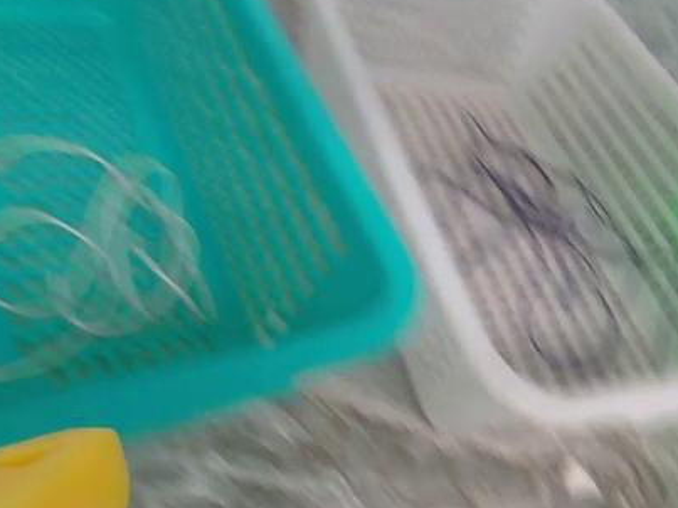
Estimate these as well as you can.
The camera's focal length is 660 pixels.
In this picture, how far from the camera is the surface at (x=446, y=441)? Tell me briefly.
Roughly 33.0 centimeters from the viewpoint.
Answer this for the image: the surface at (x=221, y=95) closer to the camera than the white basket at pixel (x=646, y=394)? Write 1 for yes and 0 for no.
0
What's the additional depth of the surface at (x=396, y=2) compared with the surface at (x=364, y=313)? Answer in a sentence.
My estimate is 21.6 centimeters.
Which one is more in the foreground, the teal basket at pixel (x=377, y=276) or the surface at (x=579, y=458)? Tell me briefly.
the teal basket at pixel (x=377, y=276)
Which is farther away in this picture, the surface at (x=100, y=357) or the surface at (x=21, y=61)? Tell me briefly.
The surface at (x=21, y=61), by depth.
